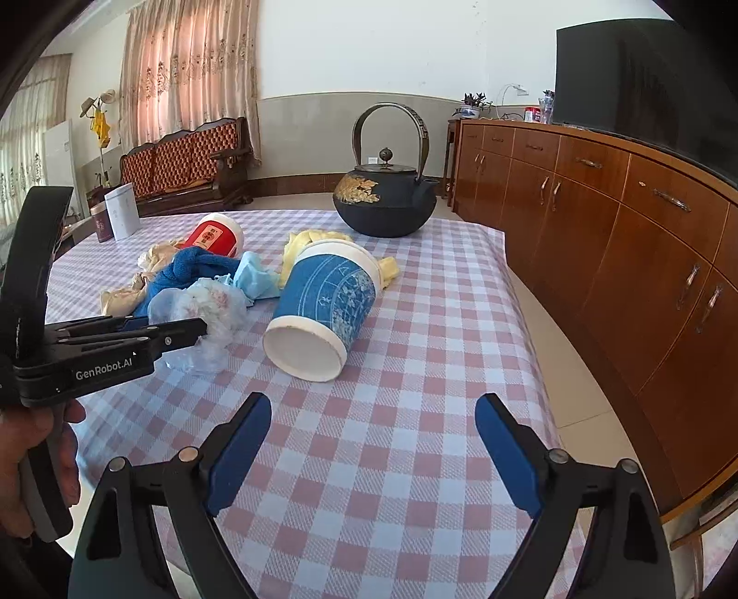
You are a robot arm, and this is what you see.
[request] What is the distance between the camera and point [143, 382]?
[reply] 16.7cm
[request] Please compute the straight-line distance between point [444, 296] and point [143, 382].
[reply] 28.2cm
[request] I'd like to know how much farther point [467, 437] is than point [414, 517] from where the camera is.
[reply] 3.6cm
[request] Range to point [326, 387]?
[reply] 18.0cm
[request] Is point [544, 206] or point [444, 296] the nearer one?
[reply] Point [444, 296]
